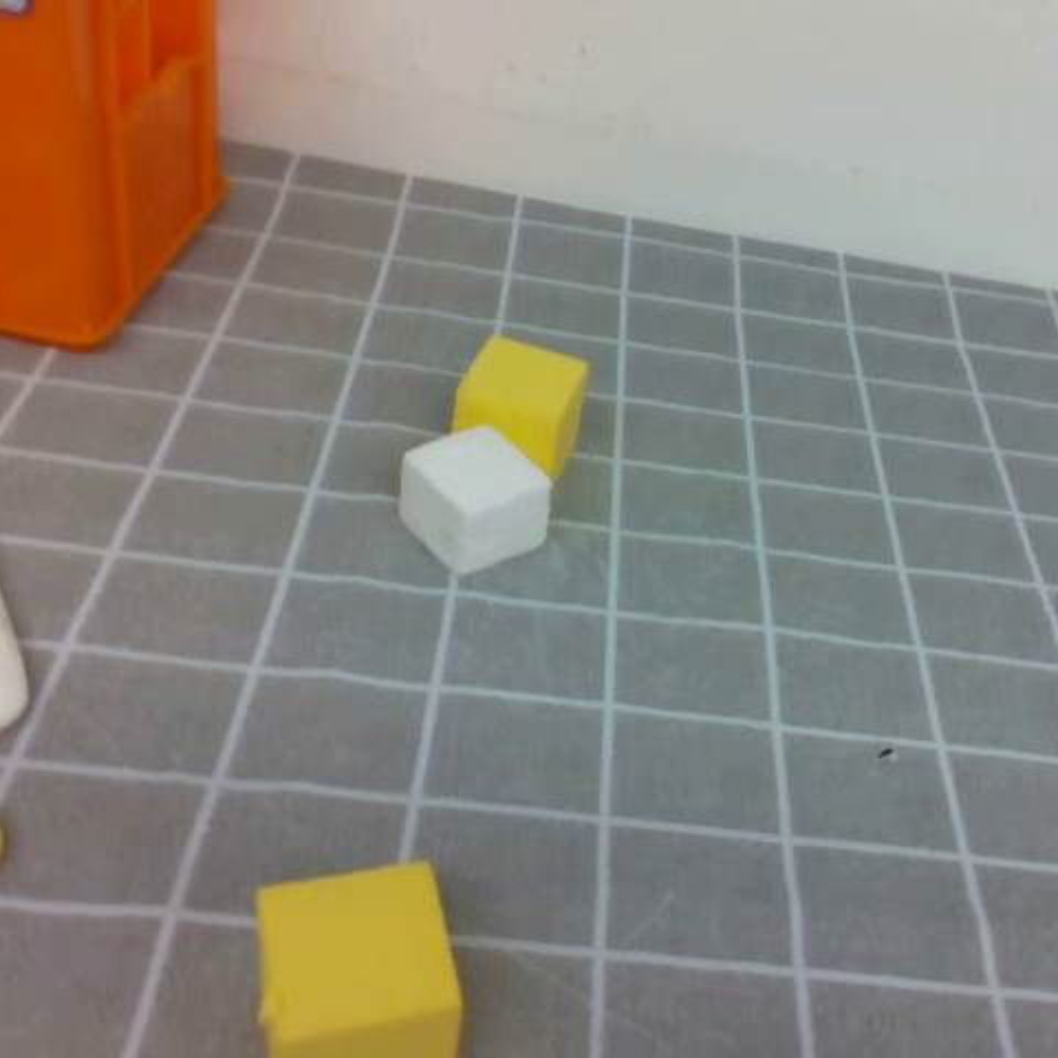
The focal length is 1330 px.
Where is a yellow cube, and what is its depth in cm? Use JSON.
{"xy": [358, 964], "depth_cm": 26.9}
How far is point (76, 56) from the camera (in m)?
0.41
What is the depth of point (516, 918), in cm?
32.5
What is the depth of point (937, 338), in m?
0.58
